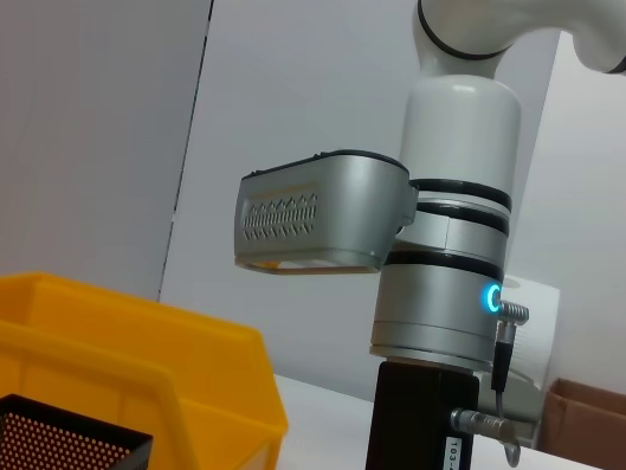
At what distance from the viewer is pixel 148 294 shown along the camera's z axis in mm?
862

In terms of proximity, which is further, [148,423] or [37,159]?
[37,159]

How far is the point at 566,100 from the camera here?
264.9cm

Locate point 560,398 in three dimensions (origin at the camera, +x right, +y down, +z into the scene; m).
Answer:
(0.826, 0.547, 2.440)

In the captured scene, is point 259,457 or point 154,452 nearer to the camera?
point 154,452

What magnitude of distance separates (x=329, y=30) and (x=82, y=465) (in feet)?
2.056

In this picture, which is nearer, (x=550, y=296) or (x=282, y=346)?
(x=282, y=346)

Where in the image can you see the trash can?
(107, 360)

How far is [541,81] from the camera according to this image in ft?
2.594

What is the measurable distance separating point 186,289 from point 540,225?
2.072 m

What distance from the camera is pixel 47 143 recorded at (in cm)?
62.7

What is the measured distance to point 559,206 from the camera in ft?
8.796

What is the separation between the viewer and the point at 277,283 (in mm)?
862

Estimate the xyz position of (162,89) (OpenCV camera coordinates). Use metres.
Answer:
(-0.165, -0.160, 0.792)

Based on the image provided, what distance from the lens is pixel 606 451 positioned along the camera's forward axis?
2.354 meters

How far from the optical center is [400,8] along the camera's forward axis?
0.813 metres

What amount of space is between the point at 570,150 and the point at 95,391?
8.315 feet

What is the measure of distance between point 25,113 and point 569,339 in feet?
8.141
